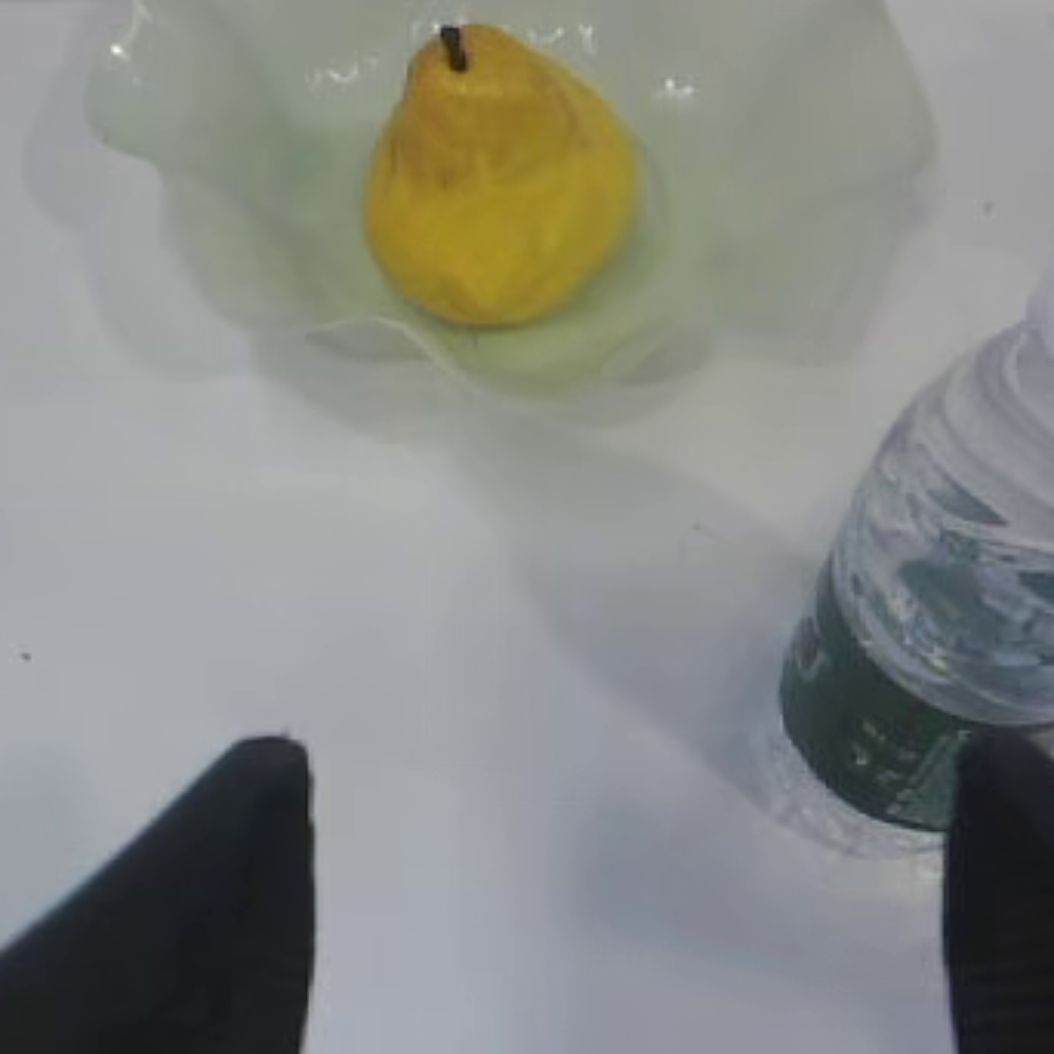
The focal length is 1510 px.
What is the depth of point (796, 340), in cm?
43.0
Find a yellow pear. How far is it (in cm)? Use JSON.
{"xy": [500, 177], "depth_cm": 37.0}
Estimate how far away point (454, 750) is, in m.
0.351
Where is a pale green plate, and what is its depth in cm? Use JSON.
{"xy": [741, 44], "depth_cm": 45.5}
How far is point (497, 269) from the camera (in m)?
0.381
